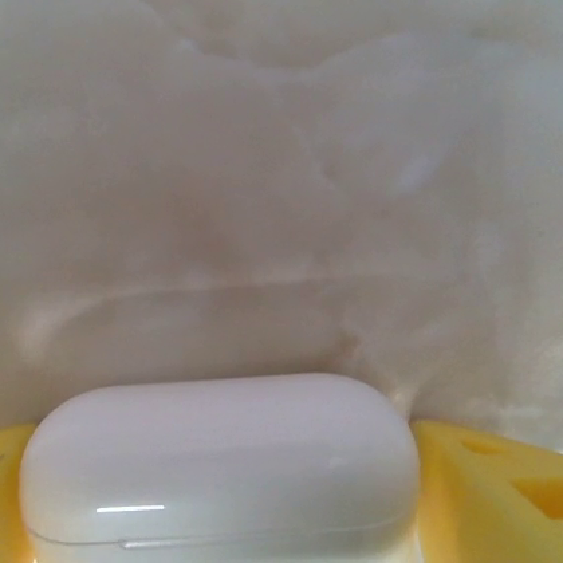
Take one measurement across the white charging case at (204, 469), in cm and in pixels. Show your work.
Physical size ≈ 5.7 cm
Edge pixels: (21, 472), (416, 466)
Apparent size = √((416 − 21)² + (472 − 466)²) = 395 px
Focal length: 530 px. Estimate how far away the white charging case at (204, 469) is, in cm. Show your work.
Distance from the camera = focal length × physical size ÷ apparent size = 530 × 5.7 ÷ 395 = 7.6 cm
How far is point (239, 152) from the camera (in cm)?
7.5
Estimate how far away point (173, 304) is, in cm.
8.3
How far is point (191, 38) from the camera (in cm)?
6.9
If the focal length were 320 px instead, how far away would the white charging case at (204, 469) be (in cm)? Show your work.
Distance from the camera = focal length × physical size ÷ apparent size = 320 × 5.7 ÷ 395 = 4.6 cm
